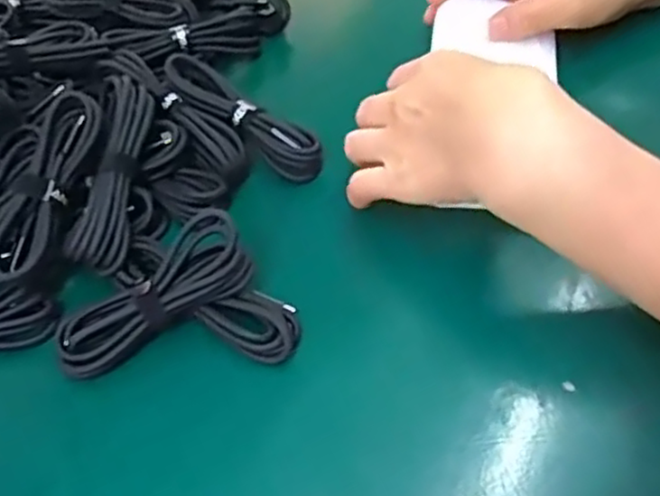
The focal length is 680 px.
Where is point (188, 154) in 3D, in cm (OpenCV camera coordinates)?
(-8.6, -5.6, 41.4)

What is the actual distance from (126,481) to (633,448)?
0.238 metres

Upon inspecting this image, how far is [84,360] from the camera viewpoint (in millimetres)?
338

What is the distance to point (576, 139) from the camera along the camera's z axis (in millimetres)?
277

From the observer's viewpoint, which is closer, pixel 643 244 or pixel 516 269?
pixel 643 244

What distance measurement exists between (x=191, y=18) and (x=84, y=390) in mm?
281

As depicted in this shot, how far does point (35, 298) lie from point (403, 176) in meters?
0.207

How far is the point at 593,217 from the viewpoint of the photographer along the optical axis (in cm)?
28.2

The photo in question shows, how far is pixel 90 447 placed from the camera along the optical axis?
334 millimetres

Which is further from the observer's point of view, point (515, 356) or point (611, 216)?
point (515, 356)

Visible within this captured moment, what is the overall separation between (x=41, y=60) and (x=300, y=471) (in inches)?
11.23

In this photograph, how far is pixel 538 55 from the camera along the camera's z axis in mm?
464

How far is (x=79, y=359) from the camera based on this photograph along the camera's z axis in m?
0.338

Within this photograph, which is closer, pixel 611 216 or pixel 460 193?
pixel 611 216

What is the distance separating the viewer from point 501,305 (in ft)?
1.174

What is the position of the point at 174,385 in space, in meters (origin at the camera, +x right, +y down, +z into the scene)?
(-0.080, 0.071, 0.346)

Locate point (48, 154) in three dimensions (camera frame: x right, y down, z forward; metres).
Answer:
(-0.152, -0.050, 0.369)

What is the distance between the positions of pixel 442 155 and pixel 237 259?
113mm

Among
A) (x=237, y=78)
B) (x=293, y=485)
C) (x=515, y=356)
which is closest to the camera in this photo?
(x=293, y=485)

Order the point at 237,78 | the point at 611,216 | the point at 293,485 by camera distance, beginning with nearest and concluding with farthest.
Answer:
the point at 611,216
the point at 293,485
the point at 237,78

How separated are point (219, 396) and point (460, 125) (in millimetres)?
174

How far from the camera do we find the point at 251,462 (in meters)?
0.318

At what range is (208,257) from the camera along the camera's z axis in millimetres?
345
